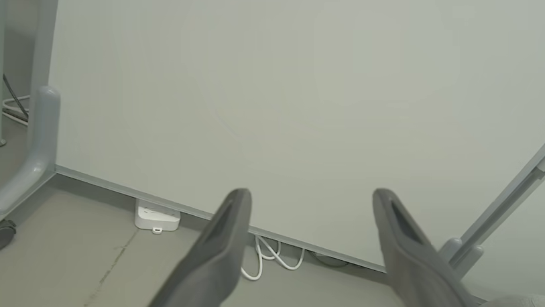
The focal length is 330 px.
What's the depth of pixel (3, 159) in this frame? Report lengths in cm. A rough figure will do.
81cm
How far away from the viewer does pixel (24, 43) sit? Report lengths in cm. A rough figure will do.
133cm
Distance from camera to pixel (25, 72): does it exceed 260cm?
no
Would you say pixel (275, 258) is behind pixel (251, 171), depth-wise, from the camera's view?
yes
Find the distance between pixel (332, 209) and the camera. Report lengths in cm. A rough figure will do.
75cm
